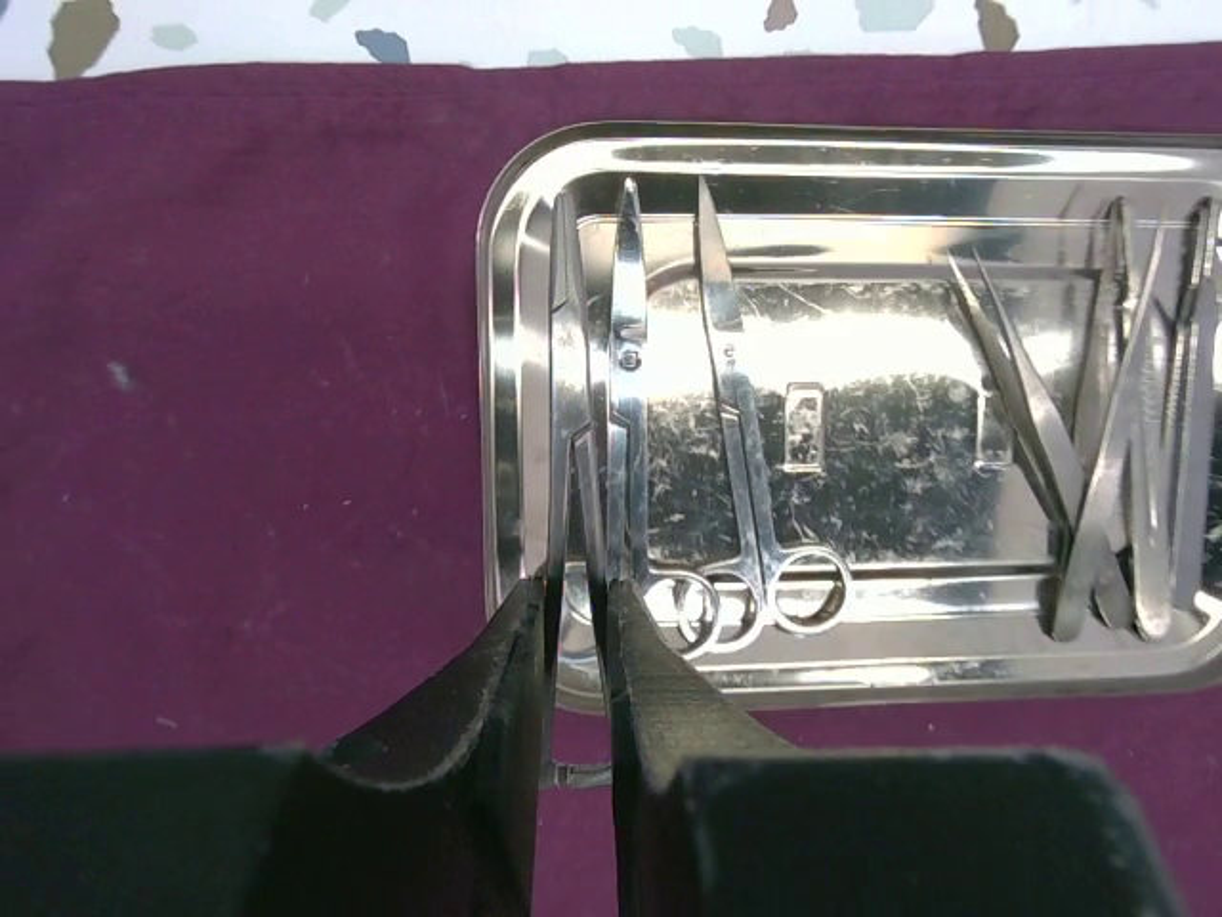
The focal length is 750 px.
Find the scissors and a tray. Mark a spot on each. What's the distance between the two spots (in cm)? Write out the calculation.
Scissors: pixel (760, 562), depth: about 22.2 cm
Tray: pixel (898, 457), depth: about 22.2 cm
Gap across the image: about 5.2 cm
Depth gap = 22.2 - 22.2 = 0.0 cm
Straight-line distance = sqrt(gap across the image^2 + depth gap^2) = sqrt(5.2^2 + 0.0^2) = 5.2 cm
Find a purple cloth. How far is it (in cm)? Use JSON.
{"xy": [239, 396], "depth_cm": 20.8}
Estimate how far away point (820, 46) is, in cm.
20.9
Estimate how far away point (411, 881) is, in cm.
5.2
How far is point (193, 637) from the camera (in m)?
0.216
